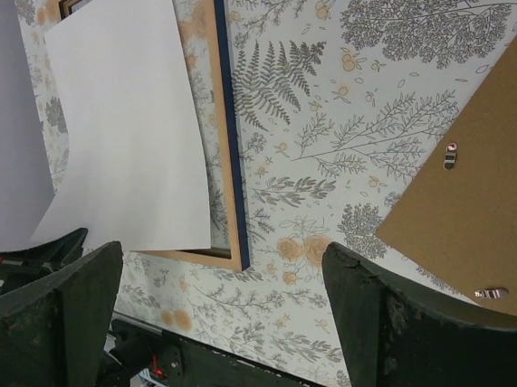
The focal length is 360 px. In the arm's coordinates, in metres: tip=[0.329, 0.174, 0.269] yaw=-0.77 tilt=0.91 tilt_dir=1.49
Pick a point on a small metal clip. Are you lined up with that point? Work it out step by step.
Small metal clip: pixel (485, 293)
Going straight down, the gripper lands at: (385, 178)
Gap right in the picture ≈ 0.094 m
Gap up in the picture ≈ -0.096 m
Picture right, in the arm's axes = (cos(yaw), sin(yaw)) = (cos(-0.77), sin(-0.77)) = (0.718, -0.696)
Picture up, in the arm's axes = (-sin(yaw), cos(yaw)) = (0.696, 0.718)
Move = gap right × picture right + gap up × picture up = 0.094 × (0.718, -0.696) + (-0.096) × (0.696, 0.718) = (0.001, -0.134) m
Goal = tip + move = (0.329, 0.174) + (0.001, -0.134) = (0.330, 0.040) m
Distance to move = √(0.001² + (-0.134)²) = 0.134 m
Lined up (within 0.02 m)? 0.134 ≥ 0.02, so no
